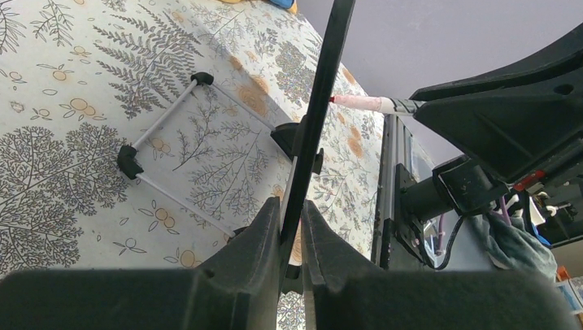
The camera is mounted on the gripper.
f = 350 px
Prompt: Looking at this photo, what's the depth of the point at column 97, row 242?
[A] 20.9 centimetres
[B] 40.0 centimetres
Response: A

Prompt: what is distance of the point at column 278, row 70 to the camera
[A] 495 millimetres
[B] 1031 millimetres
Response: A

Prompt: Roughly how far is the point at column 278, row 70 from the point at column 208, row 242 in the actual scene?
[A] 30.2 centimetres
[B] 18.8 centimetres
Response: A

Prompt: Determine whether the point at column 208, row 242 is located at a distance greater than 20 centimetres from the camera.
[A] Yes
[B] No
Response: A

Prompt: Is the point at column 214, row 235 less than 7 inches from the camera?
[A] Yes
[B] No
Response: B

